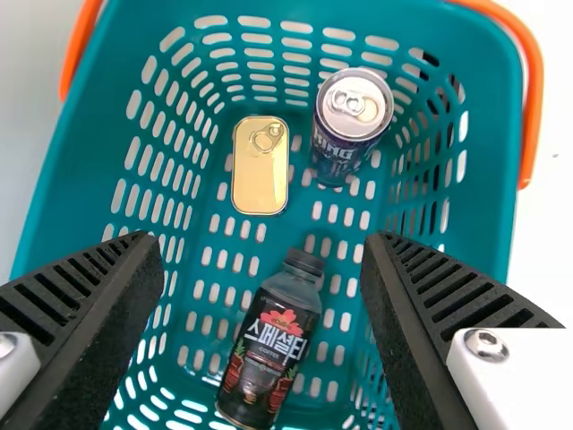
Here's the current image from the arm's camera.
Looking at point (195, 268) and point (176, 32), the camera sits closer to point (176, 32).
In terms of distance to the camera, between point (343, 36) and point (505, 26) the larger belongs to point (343, 36).
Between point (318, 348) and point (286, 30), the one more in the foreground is point (286, 30).
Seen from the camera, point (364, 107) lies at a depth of 24.6 cm.
